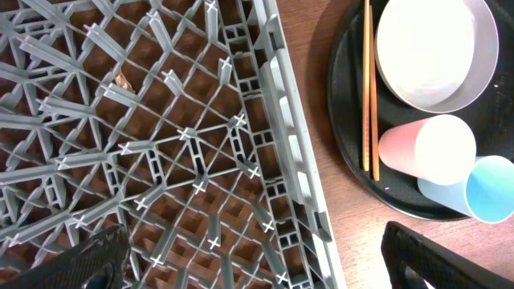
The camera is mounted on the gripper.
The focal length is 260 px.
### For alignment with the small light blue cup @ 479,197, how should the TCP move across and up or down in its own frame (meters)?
0.271 m to the right / 0.124 m down

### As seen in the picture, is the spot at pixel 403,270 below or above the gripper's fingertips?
below

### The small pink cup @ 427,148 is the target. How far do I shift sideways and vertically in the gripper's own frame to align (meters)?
0.187 m to the right / 0.056 m down

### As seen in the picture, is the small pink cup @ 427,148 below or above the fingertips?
above

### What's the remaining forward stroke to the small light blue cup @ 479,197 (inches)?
7.3 in

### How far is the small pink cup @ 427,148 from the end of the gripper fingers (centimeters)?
26.8 cm

